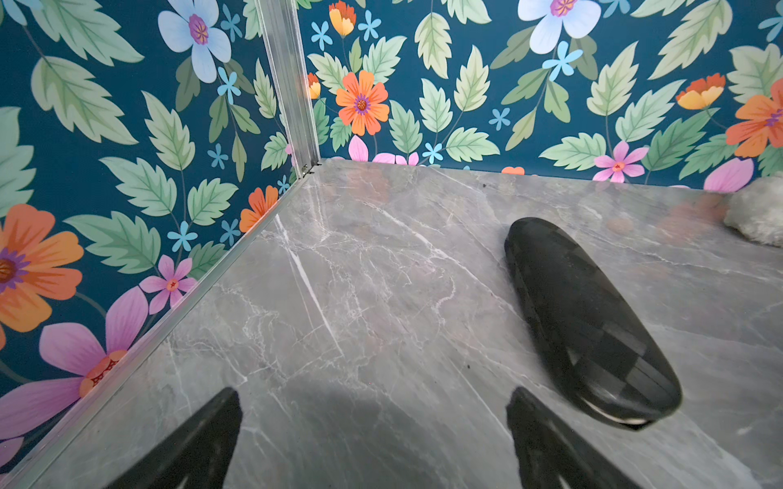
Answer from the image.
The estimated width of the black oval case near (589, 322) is 6.3 centimetres.
